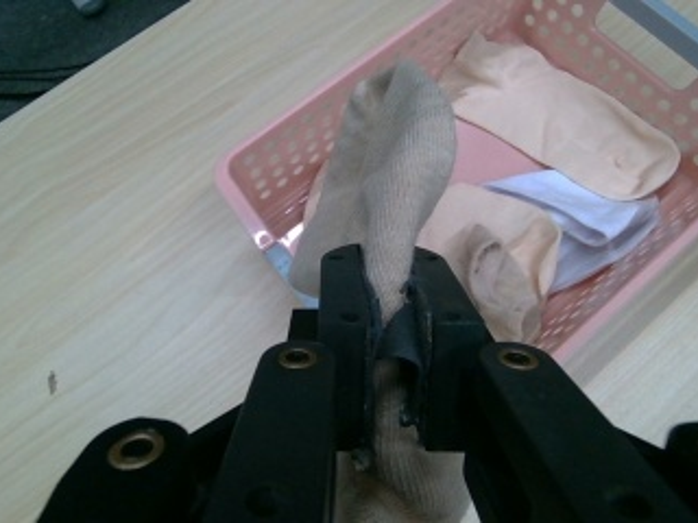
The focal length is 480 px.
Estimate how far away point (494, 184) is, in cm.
34.0
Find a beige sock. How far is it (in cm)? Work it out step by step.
Position in the image: (526, 101)
Edges: (454, 59), (667, 178)
Size in pixels = sqrt((667 - 454)**2 + (178 - 59)**2) = 244 px
Real size ~ 17.9 cm
Depth = focal length * real size / size in pixels = 480 * 17.9 / 244 = 35.2 cm
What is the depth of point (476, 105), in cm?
37.4
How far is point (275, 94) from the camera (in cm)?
39.2
